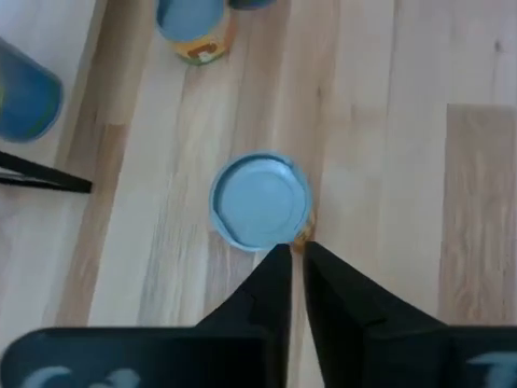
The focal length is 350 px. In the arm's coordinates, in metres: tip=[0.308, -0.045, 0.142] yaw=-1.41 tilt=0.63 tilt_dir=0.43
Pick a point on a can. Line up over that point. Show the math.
Can: at (261, 193)
Spot straight below the gripper: (317, 275)
Gap right in the image ≈ -0.031 m
Gap up in the image ≈ 0.050 m
Image right, in the arm's axes = (cos(yaw), sin(yaw)) = (cos(-1.41), sin(-1.41)) = (0.160, -0.987)
Image up, in the arm's axes = (-sin(yaw), cos(yaw)) = (0.987, 0.160)
Move = gap right × image right + gap up × image up = -0.031 × (0.160, -0.987) + 0.050 × (0.987, 0.160) = (0.044, 0.039) m
Target = tip + move = (0.308, -0.045) + (0.044, 0.039) = (0.352, -0.006) m
Distance to move = √(0.044² + 0.039²) = 0.059 m
Lined up before the move (within 0.02 m)? 0.059 ≥ 0.02, so no
